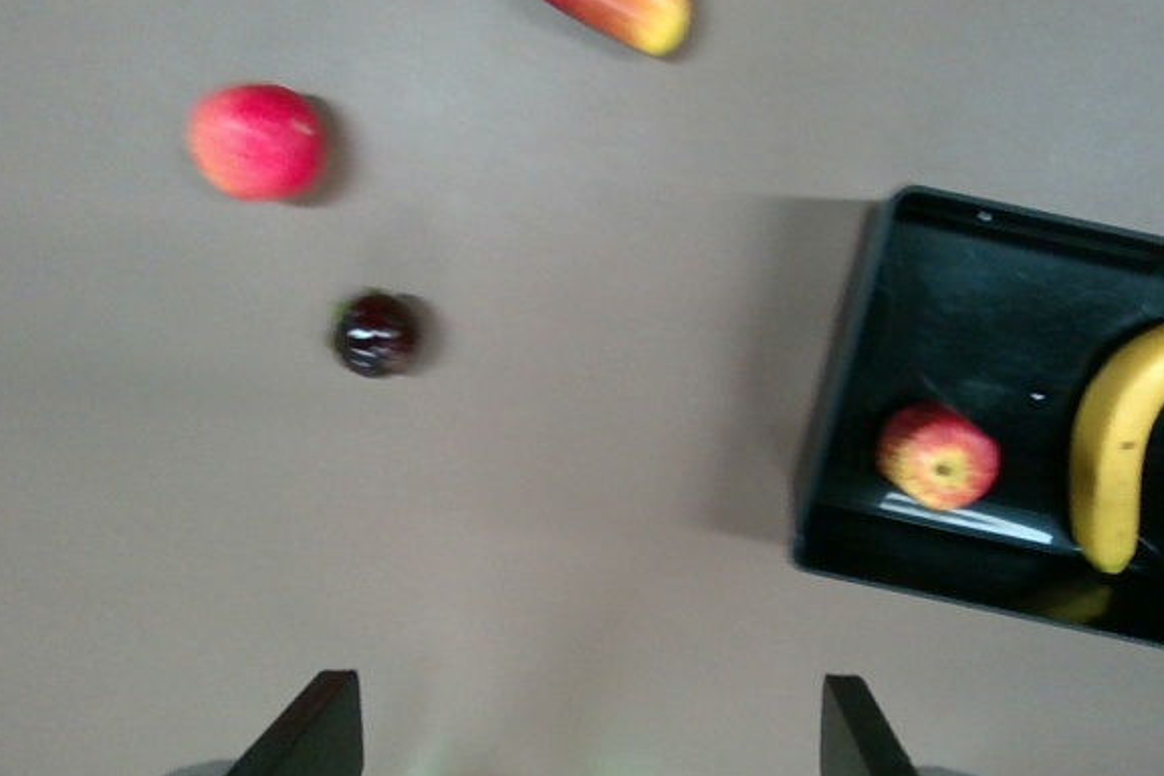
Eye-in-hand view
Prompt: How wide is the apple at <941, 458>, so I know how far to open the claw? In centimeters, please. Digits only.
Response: 8.0

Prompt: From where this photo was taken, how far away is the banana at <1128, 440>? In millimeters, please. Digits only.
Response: 516

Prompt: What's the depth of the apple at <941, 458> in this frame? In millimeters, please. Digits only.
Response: 506

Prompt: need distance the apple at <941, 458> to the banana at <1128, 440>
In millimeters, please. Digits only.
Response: 130

